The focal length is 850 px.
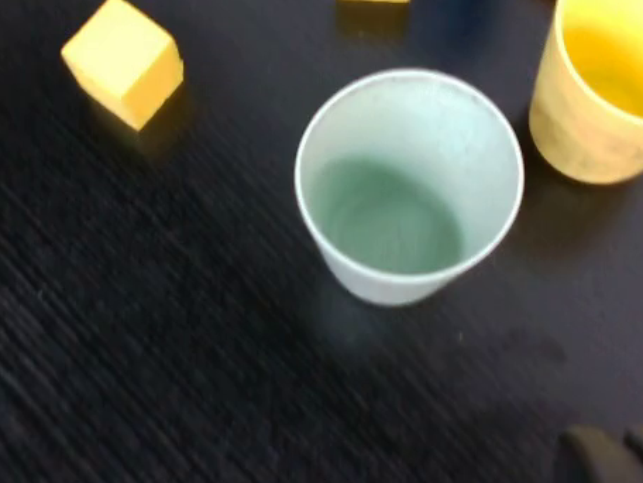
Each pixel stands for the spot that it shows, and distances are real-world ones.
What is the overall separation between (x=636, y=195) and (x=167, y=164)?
22.9 centimetres

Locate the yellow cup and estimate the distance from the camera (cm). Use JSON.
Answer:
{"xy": [639, 51], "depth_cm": 42.6}

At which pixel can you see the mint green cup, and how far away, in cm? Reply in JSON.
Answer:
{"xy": [409, 185], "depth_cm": 40.6}

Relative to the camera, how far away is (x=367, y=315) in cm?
39.6

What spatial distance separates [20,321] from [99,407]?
0.056 metres

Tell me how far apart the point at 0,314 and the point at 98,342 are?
0.048 m

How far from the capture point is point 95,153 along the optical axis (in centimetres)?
42.0

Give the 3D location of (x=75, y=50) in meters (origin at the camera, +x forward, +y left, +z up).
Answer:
(0.403, 0.117, 0.091)

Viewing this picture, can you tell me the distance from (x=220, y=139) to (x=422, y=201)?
0.105 meters

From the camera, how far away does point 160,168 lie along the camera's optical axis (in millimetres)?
417

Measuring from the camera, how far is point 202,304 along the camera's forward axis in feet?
1.295

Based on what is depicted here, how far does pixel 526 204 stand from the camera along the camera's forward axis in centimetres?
41.9

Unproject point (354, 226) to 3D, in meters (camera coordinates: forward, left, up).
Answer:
(0.400, -0.015, 0.007)

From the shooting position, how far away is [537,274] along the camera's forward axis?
0.408 metres

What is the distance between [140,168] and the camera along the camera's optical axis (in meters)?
0.417

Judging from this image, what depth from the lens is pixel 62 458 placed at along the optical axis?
0.370 meters
